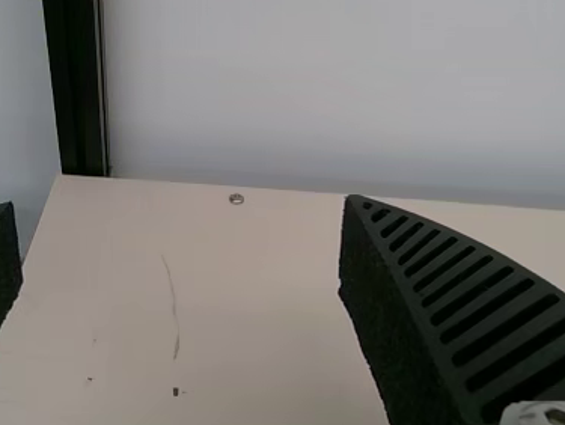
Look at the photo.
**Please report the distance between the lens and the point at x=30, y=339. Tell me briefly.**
Seen from the camera, the point at x=30, y=339 lies at a depth of 39.4 cm.

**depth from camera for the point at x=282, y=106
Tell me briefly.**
The point at x=282, y=106 lies at roughly 55.4 cm from the camera.

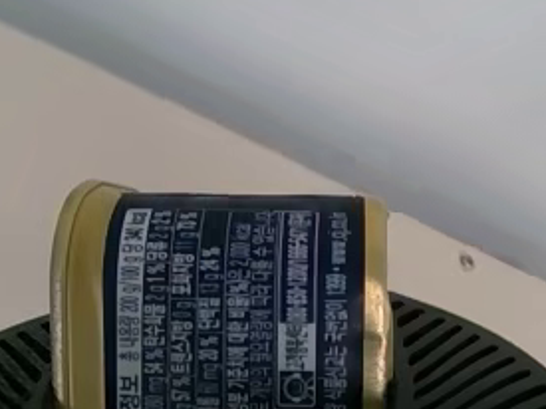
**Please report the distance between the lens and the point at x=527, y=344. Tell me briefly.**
Seen from the camera, the point at x=527, y=344 lies at a depth of 63.8 cm.

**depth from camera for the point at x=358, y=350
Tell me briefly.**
The point at x=358, y=350 lies at roughly 10.5 cm from the camera.

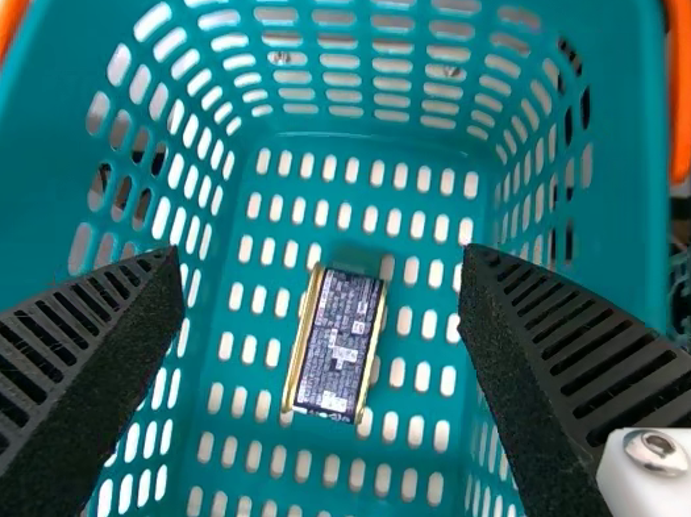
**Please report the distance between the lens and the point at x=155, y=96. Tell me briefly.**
Seen from the camera, the point at x=155, y=96 lies at a depth of 29.7 cm.

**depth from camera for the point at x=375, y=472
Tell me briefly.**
The point at x=375, y=472 lies at roughly 35.8 cm from the camera.

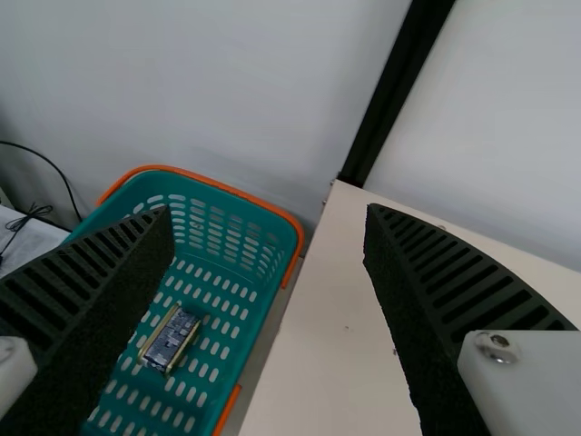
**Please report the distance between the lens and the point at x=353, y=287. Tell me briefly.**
Seen from the camera, the point at x=353, y=287 lies at a depth of 42.7 cm.

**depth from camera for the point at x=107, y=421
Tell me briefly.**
The point at x=107, y=421 lies at roughly 49.4 cm from the camera.

